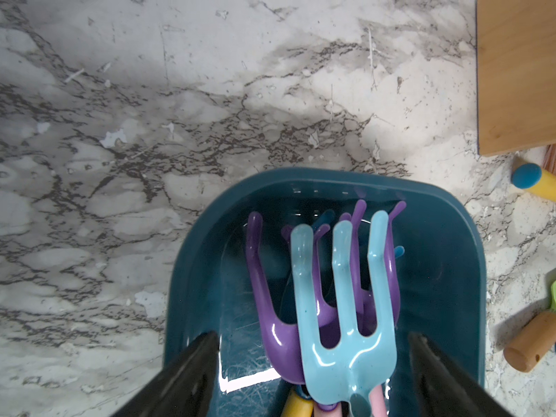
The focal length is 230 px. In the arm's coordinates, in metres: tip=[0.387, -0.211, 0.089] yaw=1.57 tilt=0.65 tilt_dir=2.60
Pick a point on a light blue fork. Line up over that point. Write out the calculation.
Light blue fork: at (343, 371)
Where the gripper would land: (300, 331)
Error right in the image: about 0.021 m
Error up in the image: about -0.019 m
Image right, in the arm's axes = (cos(yaw), sin(yaw)) = (cos(1.57), sin(1.57)) = (0.001, 1.000)
Image up, in the arm's axes = (-sin(yaw), cos(yaw)) = (-1.000, 0.001)
Move = error right * image right + error up * image up = 0.021 * (0.001, 1.000) + (-0.019) * (-1.000, 0.001) = (0.019, 0.021) m
Goal = tip + move = (0.387, -0.211) + (0.019, 0.021) = (0.406, -0.190) m
Distance to move = sqrt(0.019^2 + 0.021^2) = 0.028 m
Already lined up (within 0.02 m)? 0.028 >= 0.02, so no
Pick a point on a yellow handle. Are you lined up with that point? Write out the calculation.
Yellow handle: at (531, 177)
Where the gripper would land: (300, 331)
Error right in the image: about 0.253 m
Error up in the image: about 0.093 m
Image right, in the arm's axes = (cos(yaw), sin(yaw)) = (cos(1.57), sin(1.57)) = (0.001, 1.000)
Image up, in the arm's axes = (-sin(yaw), cos(yaw)) = (-1.000, 0.001)
Move = error right * image right + error up * image up = 0.253 * (0.001, 1.000) + 0.093 * (-1.000, 0.001) = (-0.093, 0.253) m
Goal = tip + move = (0.387, -0.211) + (-0.093, 0.253) = (0.294, 0.042) m
Distance to move = sqrt((-0.093)^2 + 0.253^2) = 0.270 m
Lined up (within 0.02 m)? 0.270 >= 0.02, so no
